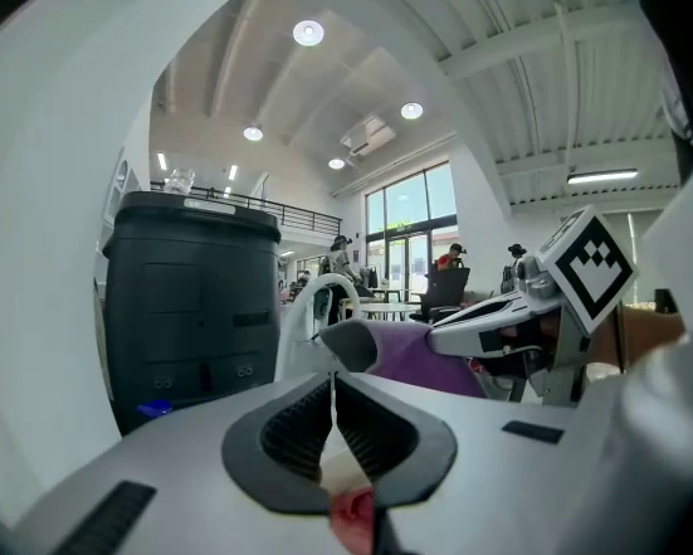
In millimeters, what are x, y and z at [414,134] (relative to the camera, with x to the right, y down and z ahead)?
(1869, -3780, 4233)

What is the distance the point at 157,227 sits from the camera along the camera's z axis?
1.083ft

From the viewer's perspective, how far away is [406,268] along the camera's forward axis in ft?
17.950

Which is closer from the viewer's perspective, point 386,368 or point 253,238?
point 386,368

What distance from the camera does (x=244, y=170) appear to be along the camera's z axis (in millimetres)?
4641

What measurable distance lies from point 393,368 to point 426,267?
5.327 m

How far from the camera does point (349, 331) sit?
0.176 meters

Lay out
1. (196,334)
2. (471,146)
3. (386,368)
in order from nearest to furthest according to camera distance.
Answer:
(386,368) < (196,334) < (471,146)

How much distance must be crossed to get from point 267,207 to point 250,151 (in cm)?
172.4

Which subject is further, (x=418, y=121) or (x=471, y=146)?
(x=418, y=121)

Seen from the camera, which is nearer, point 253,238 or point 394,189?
point 253,238

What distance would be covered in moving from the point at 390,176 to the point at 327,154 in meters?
2.127

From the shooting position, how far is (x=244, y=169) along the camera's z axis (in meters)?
4.615

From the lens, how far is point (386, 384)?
0.296ft

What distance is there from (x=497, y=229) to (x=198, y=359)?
487.6 cm

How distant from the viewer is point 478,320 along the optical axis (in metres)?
0.154

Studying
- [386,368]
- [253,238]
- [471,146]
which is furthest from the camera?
[471,146]

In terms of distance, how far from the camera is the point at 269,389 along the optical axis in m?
0.078

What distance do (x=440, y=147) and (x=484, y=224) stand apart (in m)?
2.299

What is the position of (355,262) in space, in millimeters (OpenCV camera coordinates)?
(312, -525, 6608)

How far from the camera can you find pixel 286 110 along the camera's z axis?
3.725m

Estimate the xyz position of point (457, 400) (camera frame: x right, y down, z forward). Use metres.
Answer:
(0.048, 0.052, 0.067)

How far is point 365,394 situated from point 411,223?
5796mm
